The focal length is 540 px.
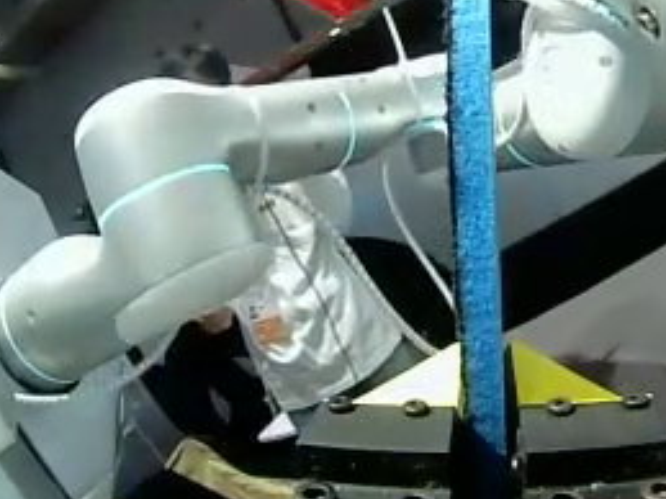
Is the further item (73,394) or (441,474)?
(73,394)

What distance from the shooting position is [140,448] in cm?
209.7

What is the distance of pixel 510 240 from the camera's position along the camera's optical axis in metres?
2.62

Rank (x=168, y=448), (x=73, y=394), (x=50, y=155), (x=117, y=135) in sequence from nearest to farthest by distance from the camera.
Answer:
1. (x=117, y=135)
2. (x=73, y=394)
3. (x=168, y=448)
4. (x=50, y=155)

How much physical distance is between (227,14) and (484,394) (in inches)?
279.17

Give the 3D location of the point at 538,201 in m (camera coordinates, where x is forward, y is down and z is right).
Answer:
(2.533, -0.224, 1.003)

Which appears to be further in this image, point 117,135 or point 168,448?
point 168,448

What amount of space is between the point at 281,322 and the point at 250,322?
0.10 metres

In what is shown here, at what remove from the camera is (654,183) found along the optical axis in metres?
2.34

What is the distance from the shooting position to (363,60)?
270.9cm

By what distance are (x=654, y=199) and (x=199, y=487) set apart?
2427 millimetres

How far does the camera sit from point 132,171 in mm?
404

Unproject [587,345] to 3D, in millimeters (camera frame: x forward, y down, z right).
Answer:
(775, 162, 383)

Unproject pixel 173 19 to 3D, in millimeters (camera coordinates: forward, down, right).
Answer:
(6447, -2803, -2210)

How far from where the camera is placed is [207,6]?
6.40 metres

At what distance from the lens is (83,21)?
258.90 inches

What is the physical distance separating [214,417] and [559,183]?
8.084ft

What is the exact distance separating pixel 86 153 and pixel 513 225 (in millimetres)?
2437

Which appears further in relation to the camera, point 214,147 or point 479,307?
point 214,147

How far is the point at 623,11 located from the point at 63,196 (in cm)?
749.2

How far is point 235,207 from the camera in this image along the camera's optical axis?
1.409 feet

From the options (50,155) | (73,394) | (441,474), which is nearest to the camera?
(441,474)

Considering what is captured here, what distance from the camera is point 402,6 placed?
254.4cm
